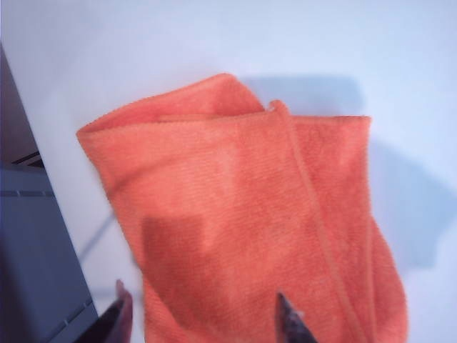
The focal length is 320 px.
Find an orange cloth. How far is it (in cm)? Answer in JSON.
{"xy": [235, 214], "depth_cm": 17.4}
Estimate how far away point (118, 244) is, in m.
0.222
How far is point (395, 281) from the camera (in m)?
0.188
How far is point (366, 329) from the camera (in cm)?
17.9
